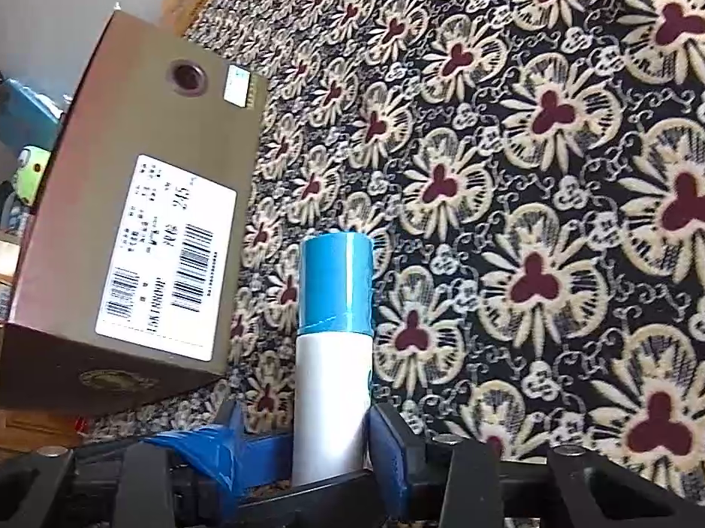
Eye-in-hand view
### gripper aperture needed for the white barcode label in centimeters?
5.9 centimeters

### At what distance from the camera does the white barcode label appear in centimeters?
27.3 centimeters

